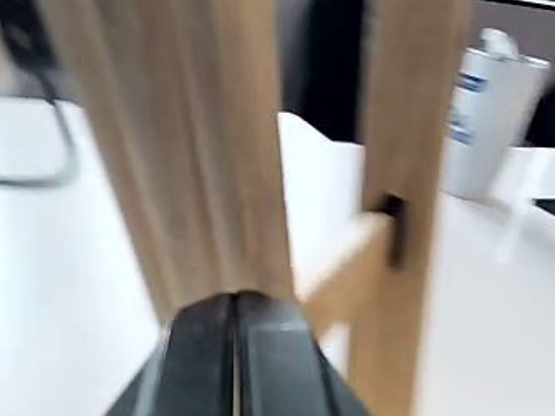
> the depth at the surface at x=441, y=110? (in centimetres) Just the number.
16.7
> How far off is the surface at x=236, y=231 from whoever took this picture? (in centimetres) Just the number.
10.9
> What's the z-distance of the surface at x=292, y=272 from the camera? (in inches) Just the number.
4.7
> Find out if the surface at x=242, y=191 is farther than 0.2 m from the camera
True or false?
False
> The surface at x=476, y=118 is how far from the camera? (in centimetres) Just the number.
66.2
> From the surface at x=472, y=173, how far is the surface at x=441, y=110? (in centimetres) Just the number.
55.7
